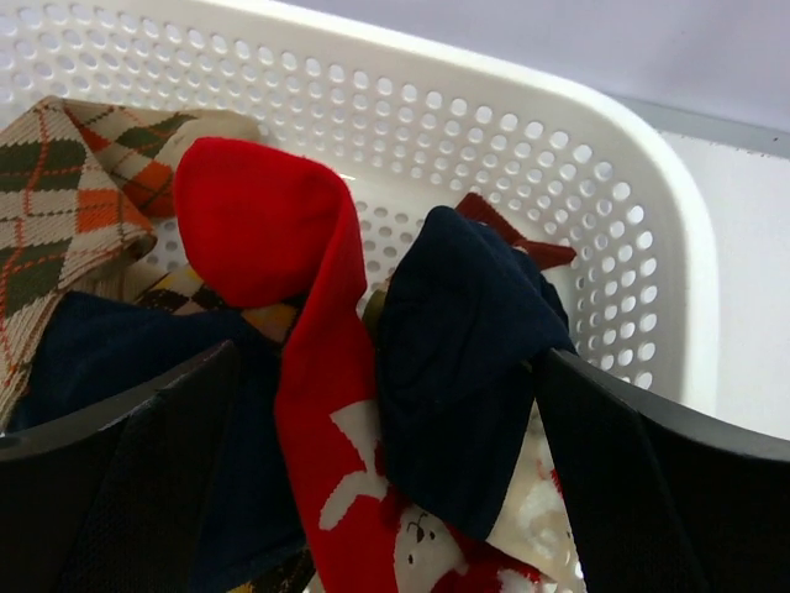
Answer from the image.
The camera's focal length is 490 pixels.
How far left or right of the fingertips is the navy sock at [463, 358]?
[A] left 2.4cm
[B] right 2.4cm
B
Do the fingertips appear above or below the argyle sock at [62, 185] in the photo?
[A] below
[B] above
A
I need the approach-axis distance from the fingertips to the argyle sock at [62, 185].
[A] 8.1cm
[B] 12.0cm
A
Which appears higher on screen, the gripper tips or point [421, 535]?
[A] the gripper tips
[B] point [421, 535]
A
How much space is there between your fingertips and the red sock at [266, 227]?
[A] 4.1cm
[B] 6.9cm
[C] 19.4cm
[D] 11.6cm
B
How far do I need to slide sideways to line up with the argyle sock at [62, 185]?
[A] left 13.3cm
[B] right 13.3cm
A
